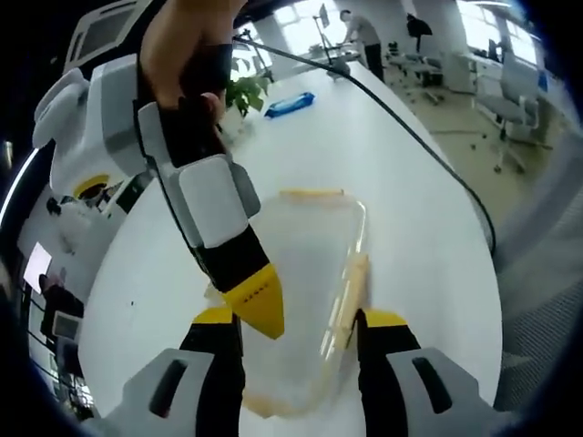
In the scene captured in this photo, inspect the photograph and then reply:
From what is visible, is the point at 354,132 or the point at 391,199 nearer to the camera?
the point at 391,199

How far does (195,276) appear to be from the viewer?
261 mm

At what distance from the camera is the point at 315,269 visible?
0.20 m

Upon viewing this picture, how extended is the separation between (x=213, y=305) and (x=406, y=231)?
0.25 metres

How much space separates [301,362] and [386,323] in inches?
4.41

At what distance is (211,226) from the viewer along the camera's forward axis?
0.07 metres

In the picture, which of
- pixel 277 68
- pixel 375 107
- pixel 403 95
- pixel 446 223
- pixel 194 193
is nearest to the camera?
pixel 194 193

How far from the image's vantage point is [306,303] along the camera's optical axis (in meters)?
0.18

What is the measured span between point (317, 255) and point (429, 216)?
0.469 ft

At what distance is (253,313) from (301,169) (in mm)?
283

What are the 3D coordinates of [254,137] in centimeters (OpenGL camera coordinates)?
(-12.8, 23.9, -53.2)

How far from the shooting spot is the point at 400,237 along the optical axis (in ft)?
0.62

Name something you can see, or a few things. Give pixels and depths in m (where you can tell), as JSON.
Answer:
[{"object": "white table", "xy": [419, 218], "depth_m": 0.194}, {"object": "black cable", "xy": [413, 135]}, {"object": "potted plant", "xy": [244, 89], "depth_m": 0.505}, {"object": "clear plastic container", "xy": [305, 264]}, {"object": "blue packet", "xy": [291, 106], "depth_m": 0.568}]

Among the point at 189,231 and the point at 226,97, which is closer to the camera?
the point at 189,231

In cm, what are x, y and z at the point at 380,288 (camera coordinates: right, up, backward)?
(8.0, -6.7, -16.6)

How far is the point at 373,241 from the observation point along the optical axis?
0.20 m

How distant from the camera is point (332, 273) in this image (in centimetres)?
19.5

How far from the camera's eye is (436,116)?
5.059 feet
